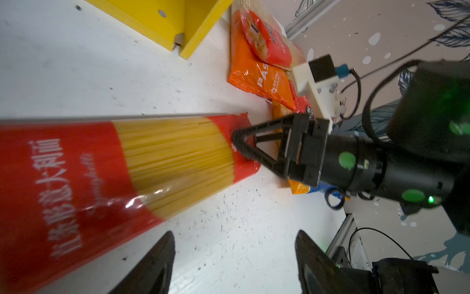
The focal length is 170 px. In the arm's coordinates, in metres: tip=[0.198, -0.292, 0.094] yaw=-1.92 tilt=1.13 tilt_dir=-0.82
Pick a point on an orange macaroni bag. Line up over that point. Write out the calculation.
Orange macaroni bag: pixel (258, 78)
Going straight down, the gripper lands at: (165, 237)
Offset right in the image ≈ 0.120 m
Offset up in the image ≈ 0.250 m
Image right, in the arm's axes = (cos(yaw), sin(yaw)) = (cos(-1.92), sin(-1.92)) = (-0.342, -0.940)
Image up, in the arm's axes = (-sin(yaw), cos(yaw)) = (0.940, -0.342)
Move = offset right · image right + offset up · image up = 0.120 · (-0.342, -0.940) + 0.250 · (0.940, -0.342) = (0.194, -0.198) m
Target = tip + move = (0.198, -0.292) + (0.194, -0.198) = (0.392, -0.490) m
Distance to move = √(0.194² + (-0.198)²) = 0.277 m
Lined up before the move (within 0.02 m)? 0.277 ≥ 0.02, so no
